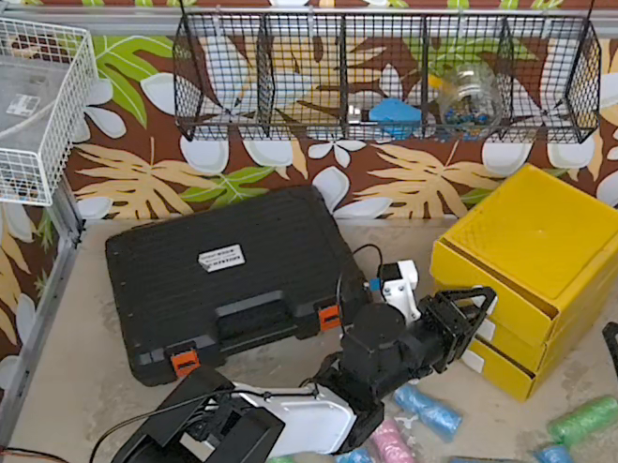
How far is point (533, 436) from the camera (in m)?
0.976
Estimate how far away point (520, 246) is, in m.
0.903
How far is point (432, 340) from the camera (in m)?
0.815
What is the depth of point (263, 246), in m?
1.105
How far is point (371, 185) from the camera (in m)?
1.220
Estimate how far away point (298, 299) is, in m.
1.034
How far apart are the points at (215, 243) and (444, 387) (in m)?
0.429
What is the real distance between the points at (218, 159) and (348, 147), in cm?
22.3
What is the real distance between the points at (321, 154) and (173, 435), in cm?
71.1
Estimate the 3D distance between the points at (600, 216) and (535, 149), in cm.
25.9
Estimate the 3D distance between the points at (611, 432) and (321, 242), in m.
0.523
